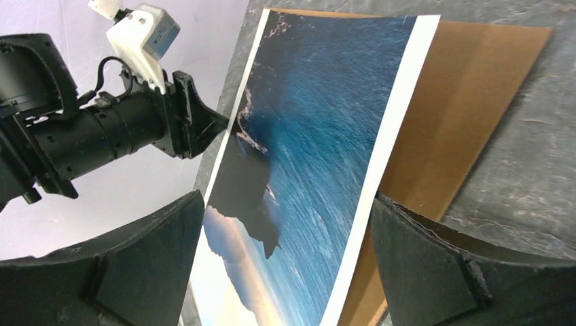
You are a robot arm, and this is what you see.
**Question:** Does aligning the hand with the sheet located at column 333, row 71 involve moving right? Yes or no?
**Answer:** yes

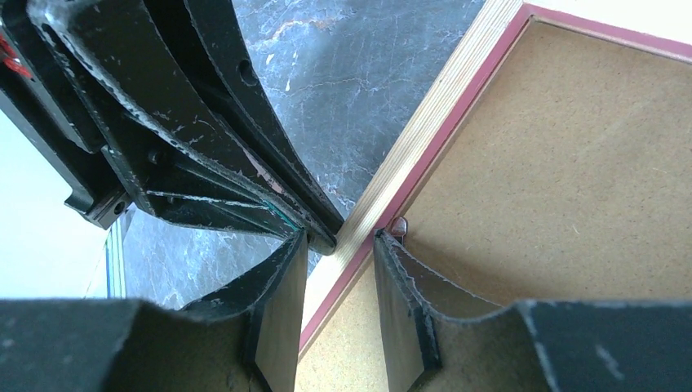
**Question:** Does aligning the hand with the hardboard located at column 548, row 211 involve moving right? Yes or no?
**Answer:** yes

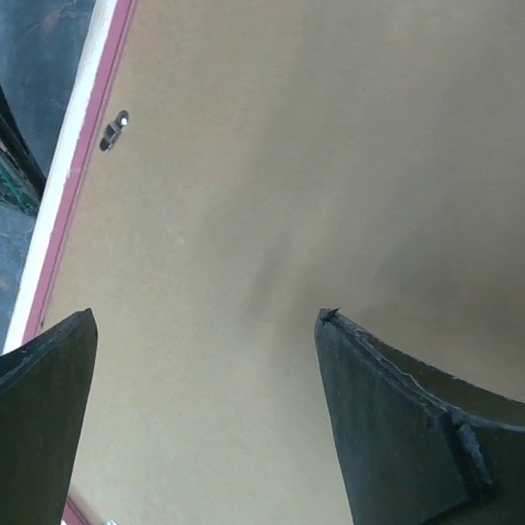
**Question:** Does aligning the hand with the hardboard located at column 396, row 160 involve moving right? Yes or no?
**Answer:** yes

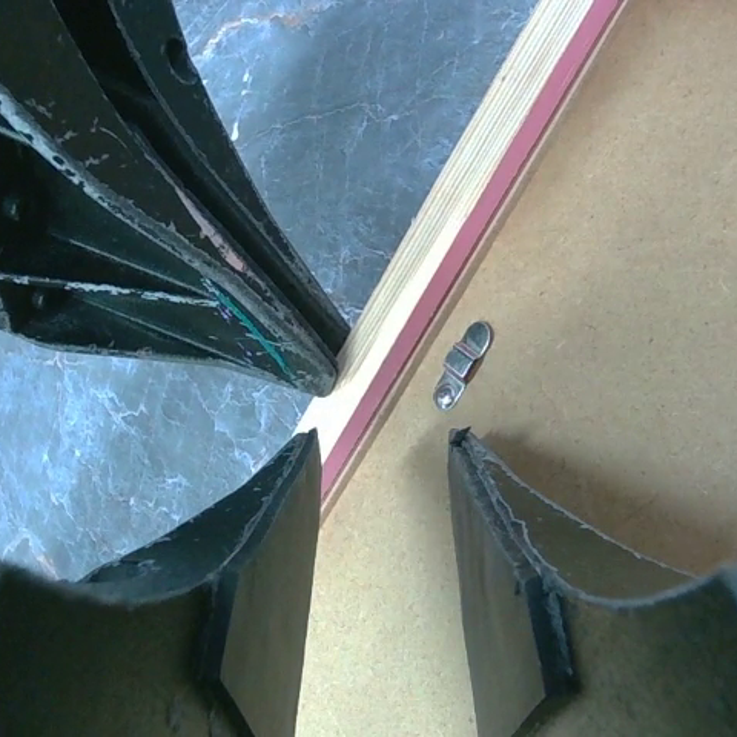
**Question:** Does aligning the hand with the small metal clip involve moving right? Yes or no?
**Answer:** yes

